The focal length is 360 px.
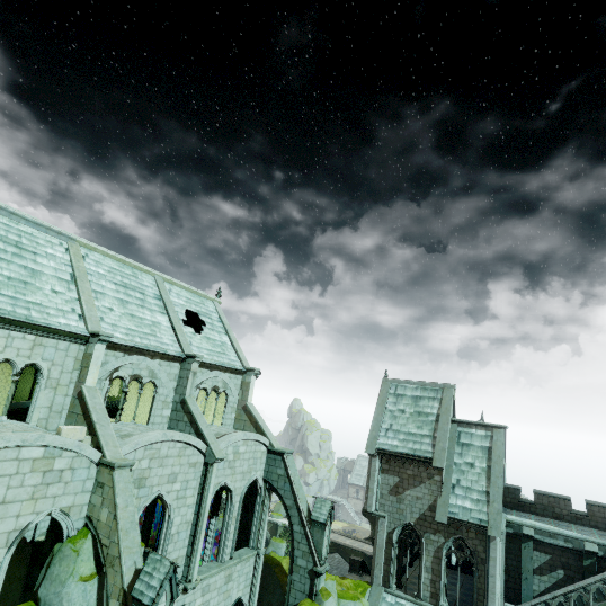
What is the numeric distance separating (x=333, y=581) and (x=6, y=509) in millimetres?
17594

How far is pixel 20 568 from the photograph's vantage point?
913 inches

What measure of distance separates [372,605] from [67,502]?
19.7 m

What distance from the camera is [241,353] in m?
28.2

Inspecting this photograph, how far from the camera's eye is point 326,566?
20230mm

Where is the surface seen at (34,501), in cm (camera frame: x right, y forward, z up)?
(-936, 1266, -703)

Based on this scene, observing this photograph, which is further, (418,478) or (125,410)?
(125,410)

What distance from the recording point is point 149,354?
20643 mm

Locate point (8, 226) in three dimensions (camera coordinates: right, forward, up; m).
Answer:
(-14.48, 18.83, 3.62)

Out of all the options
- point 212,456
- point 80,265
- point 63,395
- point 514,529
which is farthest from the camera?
point 514,529

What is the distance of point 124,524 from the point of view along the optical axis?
1311cm

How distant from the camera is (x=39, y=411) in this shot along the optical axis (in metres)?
15.9

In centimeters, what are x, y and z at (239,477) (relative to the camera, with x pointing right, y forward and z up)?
(-384, 2159, -1076)

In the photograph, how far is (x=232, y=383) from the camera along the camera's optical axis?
2623 centimetres

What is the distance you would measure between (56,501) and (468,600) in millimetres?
27039

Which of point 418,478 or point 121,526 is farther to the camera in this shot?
point 418,478

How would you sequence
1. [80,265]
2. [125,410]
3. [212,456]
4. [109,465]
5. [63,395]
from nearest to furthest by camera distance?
[109,465] → [63,395] → [212,456] → [80,265] → [125,410]

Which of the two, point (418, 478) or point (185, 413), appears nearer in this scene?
point (185, 413)

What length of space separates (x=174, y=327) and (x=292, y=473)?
40.0ft

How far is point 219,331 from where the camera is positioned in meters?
28.4

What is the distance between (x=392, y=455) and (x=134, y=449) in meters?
16.9

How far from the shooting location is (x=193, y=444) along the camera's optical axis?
731 inches

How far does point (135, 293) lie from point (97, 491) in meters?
12.4
